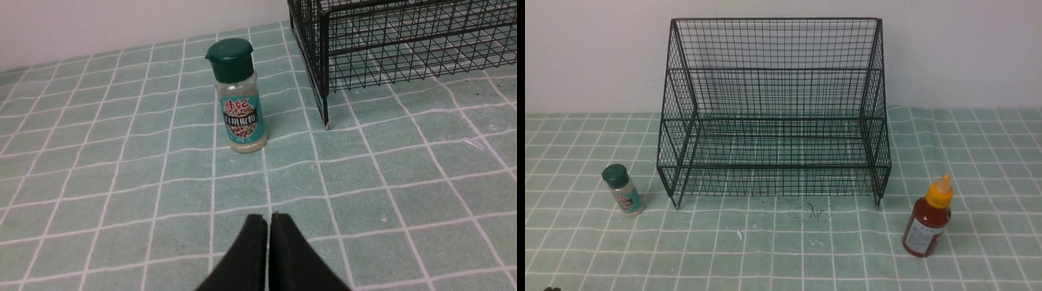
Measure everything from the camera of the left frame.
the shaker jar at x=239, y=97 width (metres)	0.034
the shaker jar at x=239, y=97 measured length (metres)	0.105
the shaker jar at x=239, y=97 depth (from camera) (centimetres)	30.4
